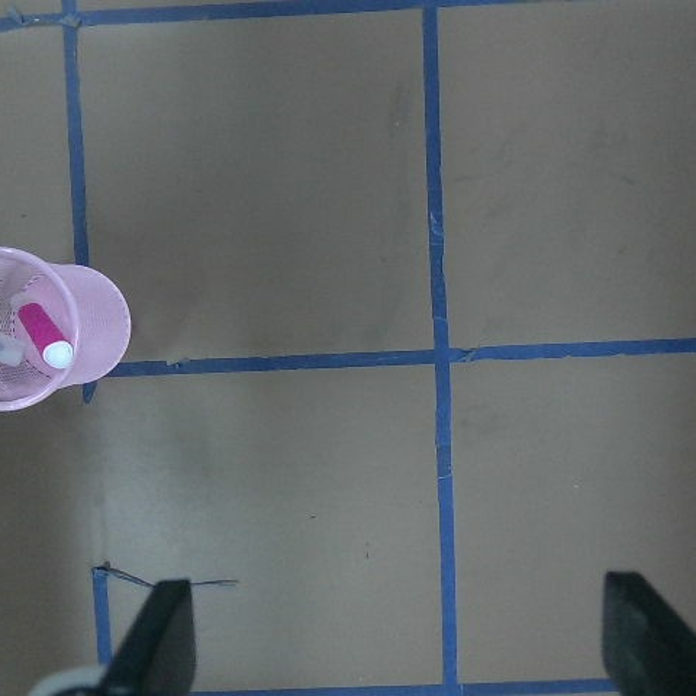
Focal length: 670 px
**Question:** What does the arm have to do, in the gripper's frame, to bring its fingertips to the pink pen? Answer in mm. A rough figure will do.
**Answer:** Left by 163 millimeters, up by 36 millimeters and forward by 198 millimeters.

